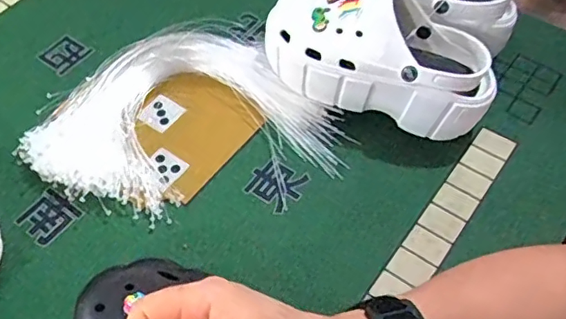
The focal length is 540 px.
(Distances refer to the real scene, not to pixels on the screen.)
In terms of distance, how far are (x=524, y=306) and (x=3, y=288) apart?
460mm

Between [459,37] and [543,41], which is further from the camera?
[543,41]

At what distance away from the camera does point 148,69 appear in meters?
0.622

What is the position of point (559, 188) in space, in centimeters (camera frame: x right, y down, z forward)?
(30.8, 3.2, 61.4)

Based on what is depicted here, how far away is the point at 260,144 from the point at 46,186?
23.9 cm

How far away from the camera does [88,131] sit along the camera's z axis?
1.919 ft

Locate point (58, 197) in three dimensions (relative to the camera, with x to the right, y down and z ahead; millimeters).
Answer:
(-240, 41, 569)

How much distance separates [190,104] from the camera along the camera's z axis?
2.136ft

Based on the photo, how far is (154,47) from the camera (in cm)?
63.3

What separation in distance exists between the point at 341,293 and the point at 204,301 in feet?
0.821

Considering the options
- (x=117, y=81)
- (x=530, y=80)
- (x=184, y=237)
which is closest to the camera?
(x=184, y=237)

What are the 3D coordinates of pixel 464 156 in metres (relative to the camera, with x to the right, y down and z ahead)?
(0.198, -0.004, 0.601)

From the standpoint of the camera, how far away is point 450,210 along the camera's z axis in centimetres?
56.2

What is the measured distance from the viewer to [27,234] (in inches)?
21.51

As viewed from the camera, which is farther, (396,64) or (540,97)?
(540,97)

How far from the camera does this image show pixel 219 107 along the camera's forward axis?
646mm

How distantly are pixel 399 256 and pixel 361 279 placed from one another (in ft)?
0.148

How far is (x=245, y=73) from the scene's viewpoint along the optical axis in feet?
2.089

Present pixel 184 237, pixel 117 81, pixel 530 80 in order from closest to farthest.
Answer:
pixel 184 237 < pixel 117 81 < pixel 530 80

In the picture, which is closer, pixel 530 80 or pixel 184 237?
pixel 184 237

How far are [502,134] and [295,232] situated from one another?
0.883ft

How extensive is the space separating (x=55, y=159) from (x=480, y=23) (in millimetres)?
500

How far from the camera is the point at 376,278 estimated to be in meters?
0.520
